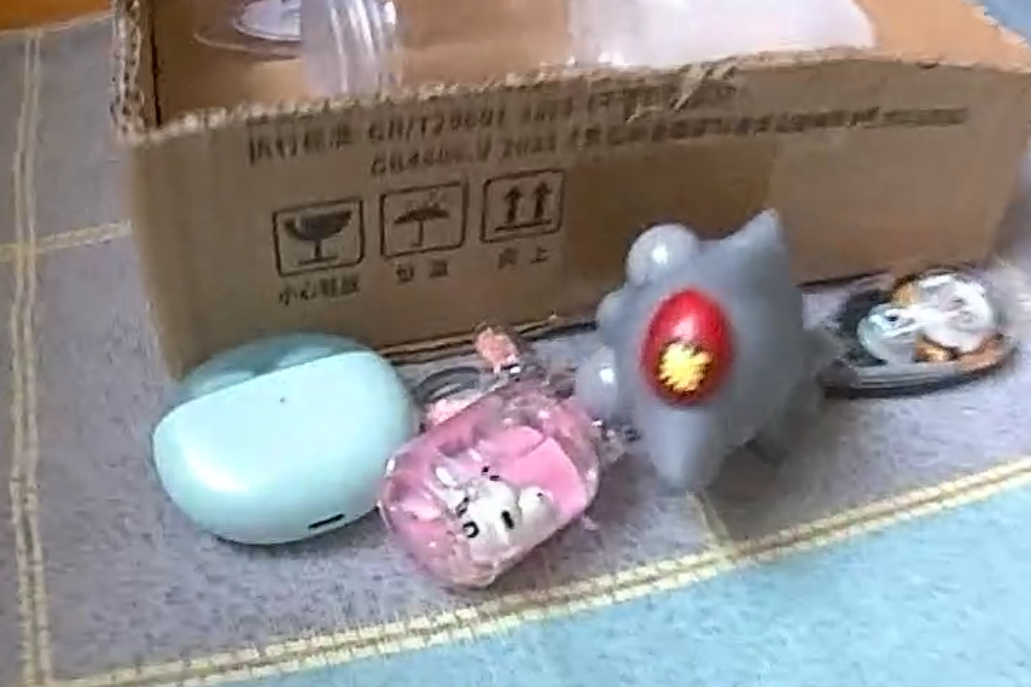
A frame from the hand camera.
[request] To move the round keychain away from the middle of the image, do I slide it left or right?
[reply] Right.
[request] Swinging the camera right or left: which one points it more at the round keychain?
[reply] Right.
[request] Say the frosted white tub at (710, 2) is blown leftward. Does it drift toward the middle or the edge of the image?
[reply] The middle.
[request] Suppose the image is rotated 180 degrees. Which of the round keychain or the pink charm would end up nearer the top edge?
[reply] The pink charm.
